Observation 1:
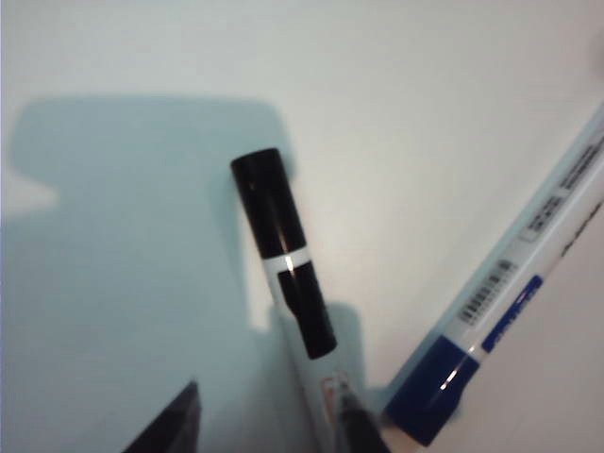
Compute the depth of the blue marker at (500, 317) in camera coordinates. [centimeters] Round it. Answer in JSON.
{"answer_cm": 13}
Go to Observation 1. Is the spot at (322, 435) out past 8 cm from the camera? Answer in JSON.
{"answer": true}
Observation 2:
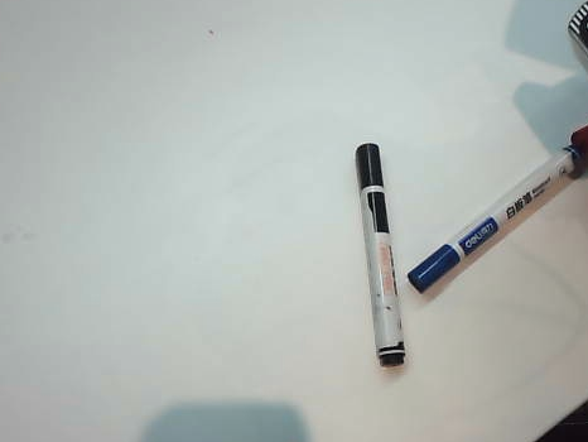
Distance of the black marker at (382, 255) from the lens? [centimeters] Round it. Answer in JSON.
{"answer_cm": 35}
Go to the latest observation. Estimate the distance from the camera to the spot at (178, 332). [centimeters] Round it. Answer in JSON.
{"answer_cm": 35}
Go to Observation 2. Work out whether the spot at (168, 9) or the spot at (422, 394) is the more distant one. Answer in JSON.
{"answer": "spot at (168, 9)"}
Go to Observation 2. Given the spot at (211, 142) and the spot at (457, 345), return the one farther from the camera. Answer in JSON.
{"answer": "spot at (211, 142)"}
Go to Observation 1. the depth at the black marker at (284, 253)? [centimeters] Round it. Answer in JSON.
{"answer_cm": 13}
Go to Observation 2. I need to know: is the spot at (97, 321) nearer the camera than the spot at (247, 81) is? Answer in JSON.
{"answer": true}
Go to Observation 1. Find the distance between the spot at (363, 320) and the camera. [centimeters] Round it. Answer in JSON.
{"answer_cm": 14}
